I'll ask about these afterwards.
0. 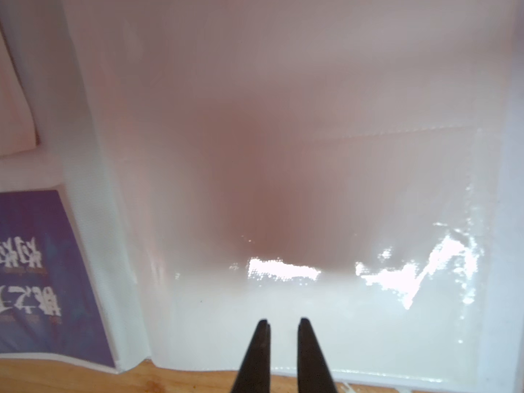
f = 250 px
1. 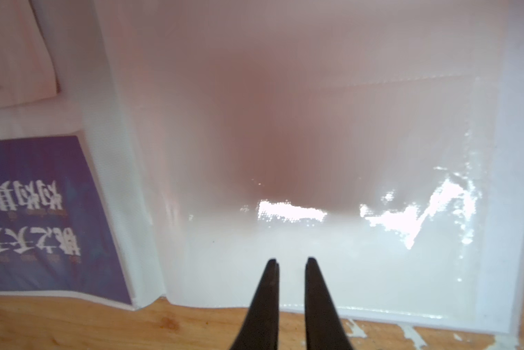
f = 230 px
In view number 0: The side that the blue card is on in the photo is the left.
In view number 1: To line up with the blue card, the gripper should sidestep left.
